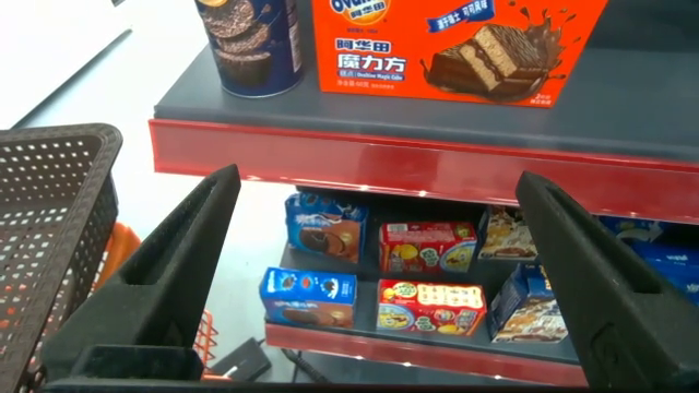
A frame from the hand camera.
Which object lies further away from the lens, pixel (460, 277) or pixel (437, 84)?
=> pixel (460, 277)
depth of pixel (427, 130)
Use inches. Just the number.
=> 9.5
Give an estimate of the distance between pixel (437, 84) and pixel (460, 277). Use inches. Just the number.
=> 17.2
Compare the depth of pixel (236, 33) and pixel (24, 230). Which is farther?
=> pixel (24, 230)
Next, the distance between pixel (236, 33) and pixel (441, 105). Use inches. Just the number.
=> 5.8
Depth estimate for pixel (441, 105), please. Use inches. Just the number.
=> 10.1
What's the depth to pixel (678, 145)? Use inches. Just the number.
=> 8.9
